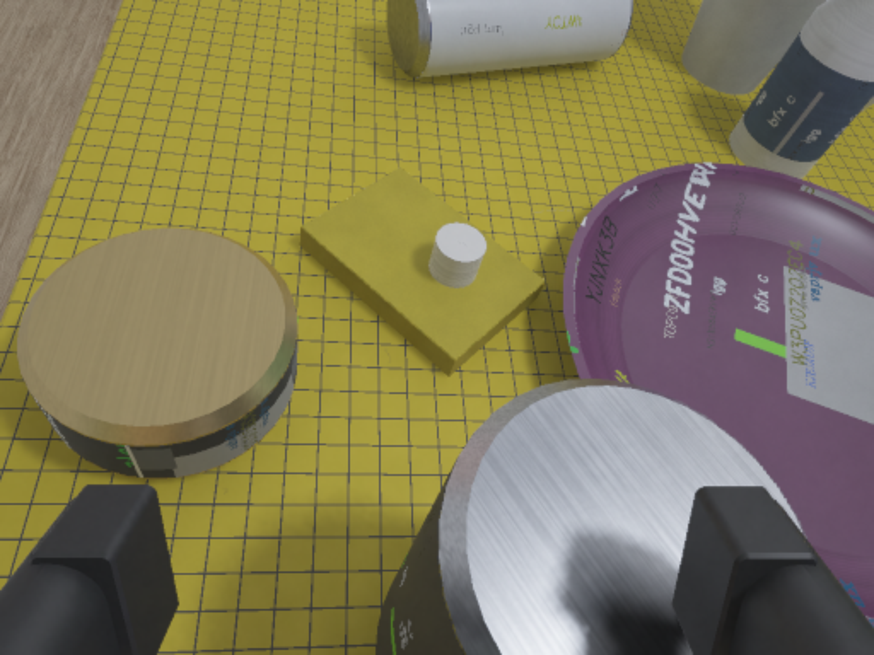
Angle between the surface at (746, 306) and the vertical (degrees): 90
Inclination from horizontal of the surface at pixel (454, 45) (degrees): 82
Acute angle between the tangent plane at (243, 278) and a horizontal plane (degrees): 0
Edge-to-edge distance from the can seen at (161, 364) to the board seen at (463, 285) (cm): 3.2
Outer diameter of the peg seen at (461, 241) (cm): 2.0
